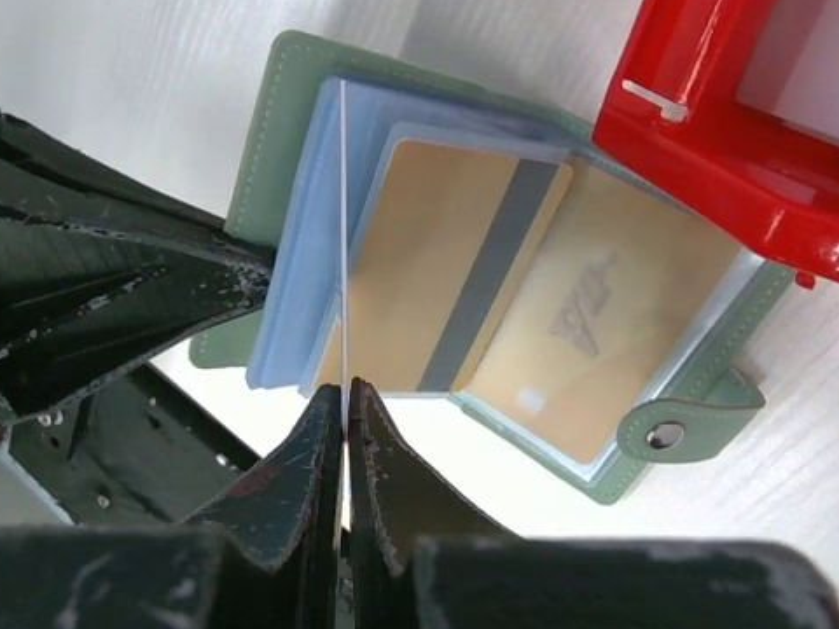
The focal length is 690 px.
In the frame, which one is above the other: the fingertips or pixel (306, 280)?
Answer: Pixel (306, 280) appears above the fingertips in the frame.
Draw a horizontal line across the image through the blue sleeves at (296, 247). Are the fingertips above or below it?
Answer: The fingertips appear below the blue sleeves at (296, 247) in the image.
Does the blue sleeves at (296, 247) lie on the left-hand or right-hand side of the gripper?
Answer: Pretty sure it's left.
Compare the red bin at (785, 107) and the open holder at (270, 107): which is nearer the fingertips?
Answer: The open holder — that one's closer.
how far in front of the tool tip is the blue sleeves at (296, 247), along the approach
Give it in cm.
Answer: Around 4.6 cm forward.
